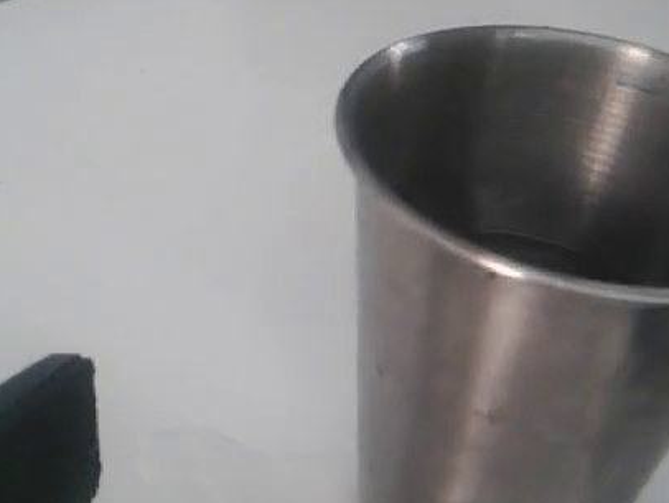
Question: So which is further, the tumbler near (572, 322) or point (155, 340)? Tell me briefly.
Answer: Looks like point (155, 340).

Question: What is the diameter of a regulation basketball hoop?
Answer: A regulation basketball hoop is 18 inches (about 46 cm) in diameter.

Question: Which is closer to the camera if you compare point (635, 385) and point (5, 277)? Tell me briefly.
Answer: That's point (635, 385).

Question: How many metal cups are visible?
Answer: There is one metal cup visible.

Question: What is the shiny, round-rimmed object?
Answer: It is a stainless steel cup.

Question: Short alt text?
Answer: Open steel cup on a white surface

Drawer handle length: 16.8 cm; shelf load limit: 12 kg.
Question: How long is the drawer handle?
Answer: The drawer handle is 16.8 cm long.

